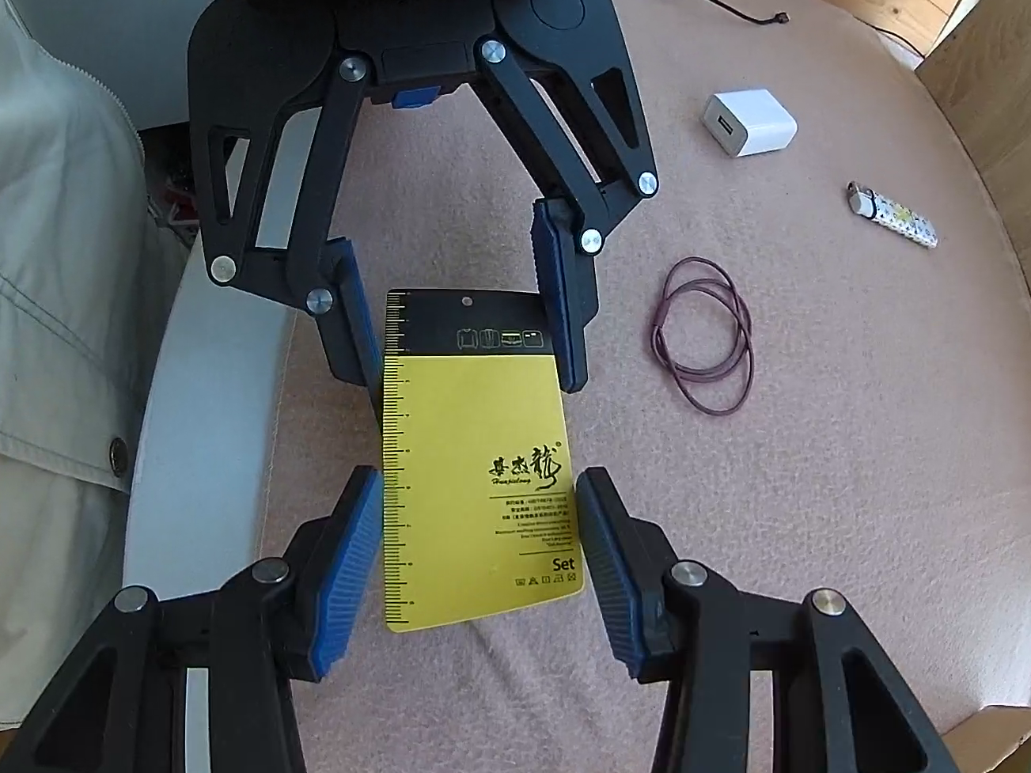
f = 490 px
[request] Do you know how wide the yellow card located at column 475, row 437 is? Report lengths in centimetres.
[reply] 4.9 cm
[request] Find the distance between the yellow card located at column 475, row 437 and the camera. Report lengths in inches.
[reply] 5.0 in
